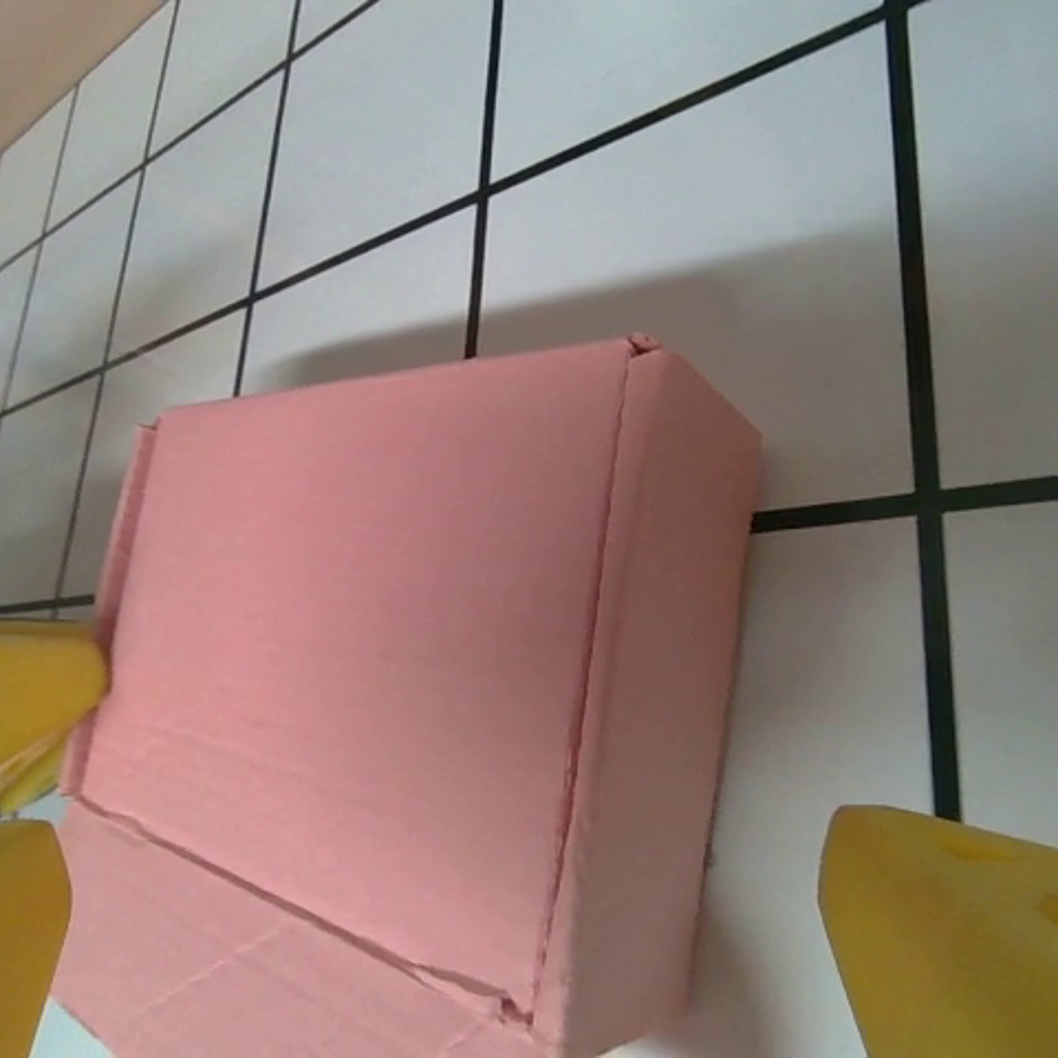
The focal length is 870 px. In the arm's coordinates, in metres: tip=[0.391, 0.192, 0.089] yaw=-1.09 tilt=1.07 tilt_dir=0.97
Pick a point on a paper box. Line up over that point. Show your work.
Paper box: at (378, 640)
Where the gripper would land: (643, 872)
Offset right in the picture ≈ -0.041 m
Offset up in the picture ≈ 0.041 m
Picture right, in the arm's axes = (cos(yaw), sin(yaw)) = (cos(-1.09), sin(-1.09)) = (0.462, -0.887)
Picture up, in the arm's axes = (-sin(yaw), cos(yaw)) = (0.887, 0.462)
Move = offset right × picture right + offset up × picture up = -0.041 × (0.462, -0.887) + 0.041 × (0.887, 0.462) = (0.017, 0.055) m
Target = tip + move = (0.391, 0.192) + (0.017, 0.055) = (0.408, 0.247) m
Length of the move = √(0.017² + 0.055²) = 0.058 m
Already lined up (within 0.02 m)? 0.058 ≥ 0.02, so no
